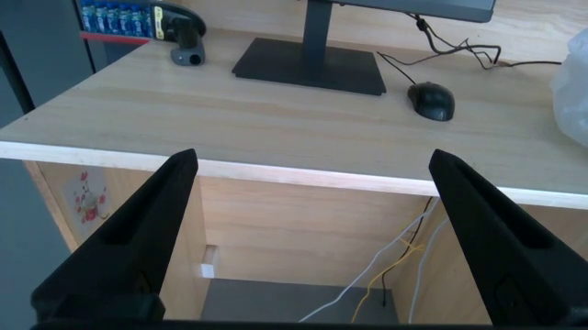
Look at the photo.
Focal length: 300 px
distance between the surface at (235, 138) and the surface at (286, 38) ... 385 mm
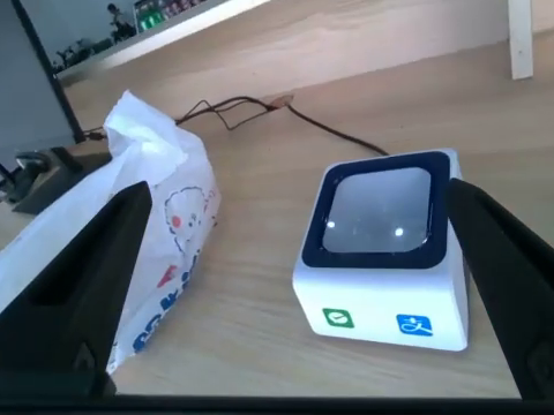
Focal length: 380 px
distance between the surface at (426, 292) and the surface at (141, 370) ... 231 mm
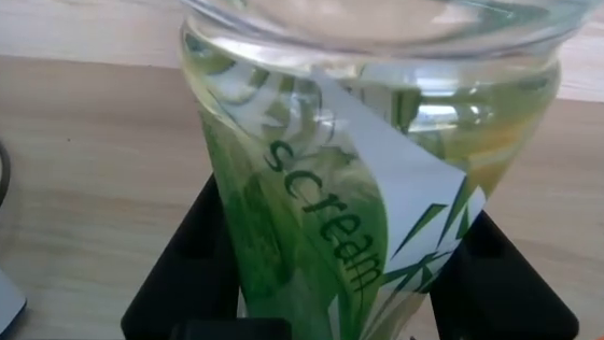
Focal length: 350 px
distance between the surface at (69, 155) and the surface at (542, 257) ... 337 mm
